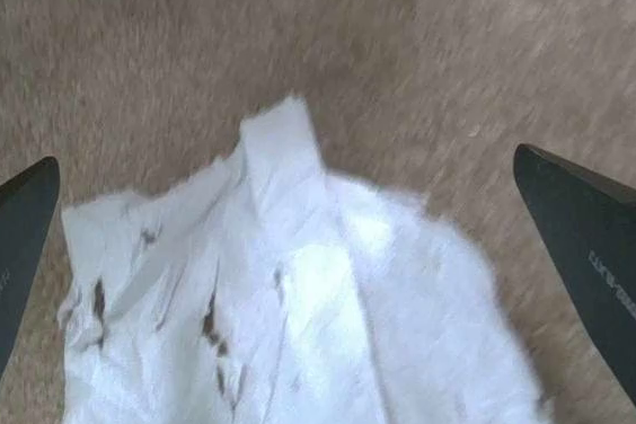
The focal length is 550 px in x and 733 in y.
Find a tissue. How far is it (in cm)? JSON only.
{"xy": [297, 362], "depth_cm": 16.1}
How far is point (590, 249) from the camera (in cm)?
9.7
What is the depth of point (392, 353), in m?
0.163
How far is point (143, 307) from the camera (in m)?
0.174
